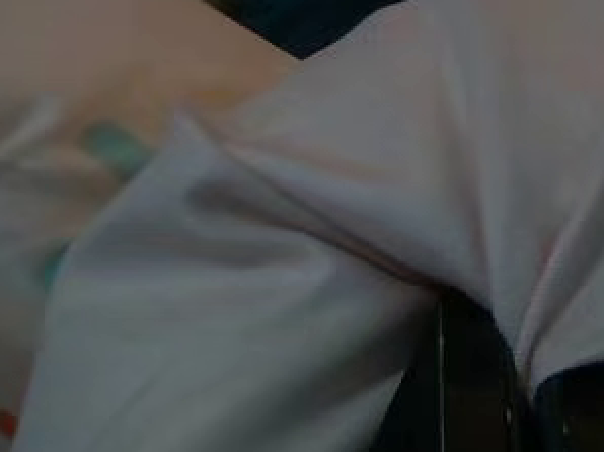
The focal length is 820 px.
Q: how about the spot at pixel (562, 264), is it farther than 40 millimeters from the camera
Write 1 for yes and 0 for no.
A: 1
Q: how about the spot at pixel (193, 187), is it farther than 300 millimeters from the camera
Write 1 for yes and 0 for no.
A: 0
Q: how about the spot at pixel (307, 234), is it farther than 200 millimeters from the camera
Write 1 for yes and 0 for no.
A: 0
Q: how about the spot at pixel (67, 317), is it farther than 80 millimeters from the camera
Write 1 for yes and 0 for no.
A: 1
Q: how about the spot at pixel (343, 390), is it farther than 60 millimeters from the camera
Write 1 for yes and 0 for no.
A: 1
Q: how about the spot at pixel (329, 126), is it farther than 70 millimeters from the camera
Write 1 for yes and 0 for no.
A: 1
